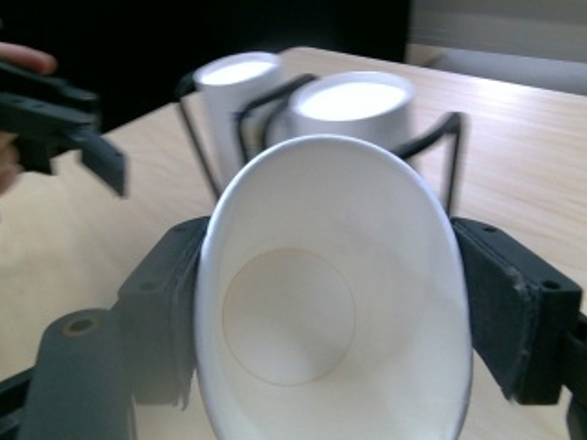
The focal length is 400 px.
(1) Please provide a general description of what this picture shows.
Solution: A dark gripper holds a white, cup-like object above a light wooden surface, with two white cylindrical items and a black wire frame behind it, and part of another dark gripper and a hand at the left.
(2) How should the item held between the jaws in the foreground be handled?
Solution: It should be held with a gentle, steady grip so that it is neither dropped nor crushed.
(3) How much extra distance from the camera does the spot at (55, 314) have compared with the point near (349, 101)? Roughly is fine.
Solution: The extra depth of the spot at (55, 314) over the point near (349, 101) is 13 cm.
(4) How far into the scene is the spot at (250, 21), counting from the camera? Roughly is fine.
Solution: From where the picture was taken, the spot at (250, 21) is about 106 cm away.
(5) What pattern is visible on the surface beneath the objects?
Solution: A light wood grain
